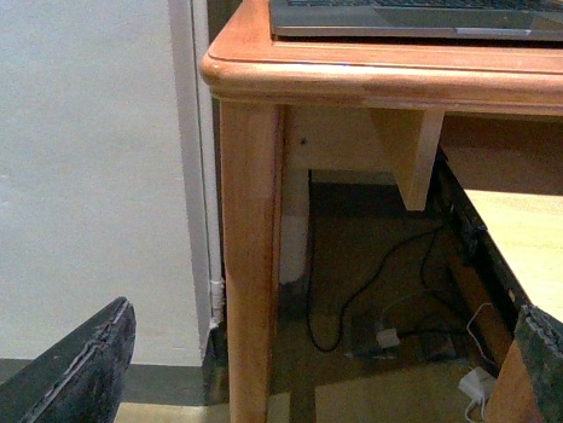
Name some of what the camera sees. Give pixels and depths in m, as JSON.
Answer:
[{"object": "desk leg", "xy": [254, 283], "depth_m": 0.392}]

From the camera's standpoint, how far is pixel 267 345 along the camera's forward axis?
1.469 ft

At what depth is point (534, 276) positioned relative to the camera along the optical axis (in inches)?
9.75

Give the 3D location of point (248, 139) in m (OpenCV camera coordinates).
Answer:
(-0.022, -0.047, 0.320)

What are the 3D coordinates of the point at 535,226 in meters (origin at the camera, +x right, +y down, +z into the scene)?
(0.154, 0.009, 0.290)

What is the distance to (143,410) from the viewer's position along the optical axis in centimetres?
90.9

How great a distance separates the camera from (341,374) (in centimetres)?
102.0

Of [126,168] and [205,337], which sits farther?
[205,337]

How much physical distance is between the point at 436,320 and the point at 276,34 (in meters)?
1.00

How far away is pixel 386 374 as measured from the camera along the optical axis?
3.360 feet

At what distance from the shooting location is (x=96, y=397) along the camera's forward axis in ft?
0.27

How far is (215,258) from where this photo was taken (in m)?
0.85

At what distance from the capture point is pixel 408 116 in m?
0.34

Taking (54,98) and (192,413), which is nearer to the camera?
(54,98)

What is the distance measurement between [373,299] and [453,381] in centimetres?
28.8

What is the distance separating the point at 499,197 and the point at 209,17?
478 millimetres

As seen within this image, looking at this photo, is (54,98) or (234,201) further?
(54,98)

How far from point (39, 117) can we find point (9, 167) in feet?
0.30
